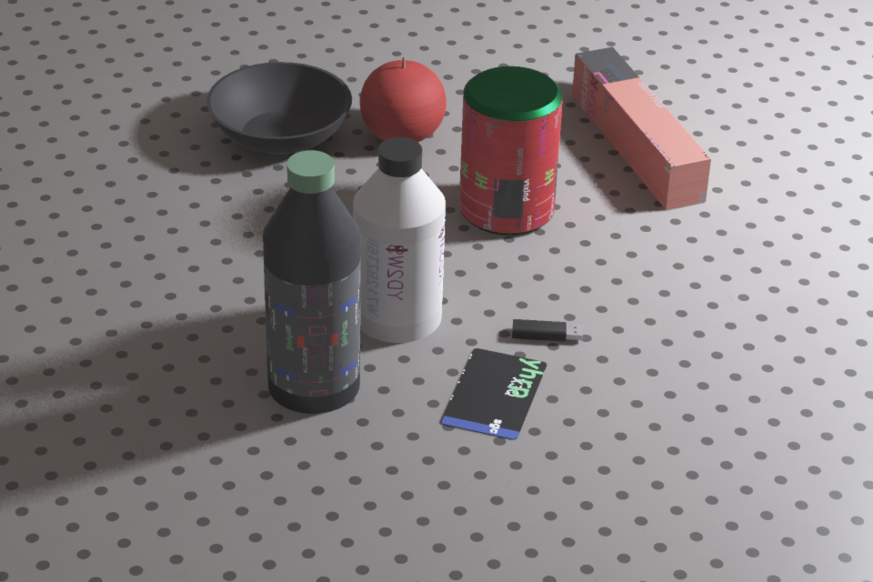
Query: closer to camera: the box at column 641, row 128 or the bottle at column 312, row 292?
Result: bottle
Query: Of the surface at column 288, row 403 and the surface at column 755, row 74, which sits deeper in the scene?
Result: surface at column 755, row 74
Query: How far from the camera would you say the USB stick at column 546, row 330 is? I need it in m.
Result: 1.45
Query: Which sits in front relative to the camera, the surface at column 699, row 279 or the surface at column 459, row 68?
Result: surface at column 699, row 279
